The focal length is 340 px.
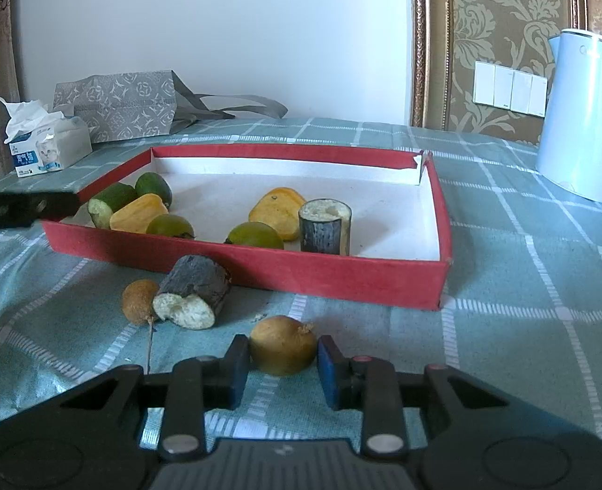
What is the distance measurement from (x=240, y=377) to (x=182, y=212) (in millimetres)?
234

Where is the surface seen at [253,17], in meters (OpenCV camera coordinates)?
(-0.104, -0.541, 0.698)

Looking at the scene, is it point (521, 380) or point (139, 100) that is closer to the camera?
point (521, 380)

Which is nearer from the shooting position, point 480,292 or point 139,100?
point 480,292

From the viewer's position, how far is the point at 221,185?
0.354m

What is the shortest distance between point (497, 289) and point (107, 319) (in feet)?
0.843

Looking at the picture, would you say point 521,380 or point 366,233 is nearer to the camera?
point 521,380

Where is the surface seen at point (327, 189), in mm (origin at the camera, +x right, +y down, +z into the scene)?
(26, -54, 336)

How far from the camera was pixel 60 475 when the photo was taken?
3.7cm

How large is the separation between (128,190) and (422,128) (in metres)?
0.582

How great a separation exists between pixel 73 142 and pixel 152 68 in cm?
43.8

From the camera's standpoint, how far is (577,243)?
262 mm

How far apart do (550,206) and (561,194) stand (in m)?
0.067

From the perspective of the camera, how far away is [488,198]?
0.338m

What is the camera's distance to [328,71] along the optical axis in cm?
74.0

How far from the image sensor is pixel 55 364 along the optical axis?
154 mm

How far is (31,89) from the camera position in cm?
87.5

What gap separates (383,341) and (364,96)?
0.707m

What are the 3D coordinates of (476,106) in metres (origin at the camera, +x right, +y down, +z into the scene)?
(0.370, -0.290, 0.624)

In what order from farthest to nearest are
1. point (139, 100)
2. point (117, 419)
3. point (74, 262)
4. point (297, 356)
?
point (139, 100) > point (74, 262) > point (297, 356) > point (117, 419)

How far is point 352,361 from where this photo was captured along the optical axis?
0.327ft

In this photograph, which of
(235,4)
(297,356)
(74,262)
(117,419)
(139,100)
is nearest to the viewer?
(117,419)

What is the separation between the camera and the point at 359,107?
76.9cm
